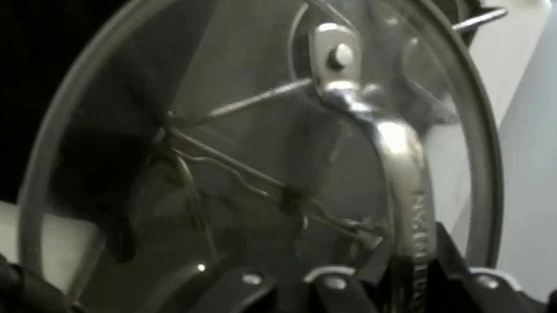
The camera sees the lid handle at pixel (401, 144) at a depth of thirteen centimetres.
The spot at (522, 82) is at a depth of fifty-two centimetres.
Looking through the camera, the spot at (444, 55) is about eighteen centimetres away.
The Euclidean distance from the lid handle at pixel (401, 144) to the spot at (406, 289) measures three centimetres.
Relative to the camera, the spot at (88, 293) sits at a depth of thirty-two centimetres.
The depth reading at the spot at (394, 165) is thirteen centimetres.
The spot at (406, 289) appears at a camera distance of twelve centimetres.
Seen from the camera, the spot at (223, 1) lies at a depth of fifteen centimetres.
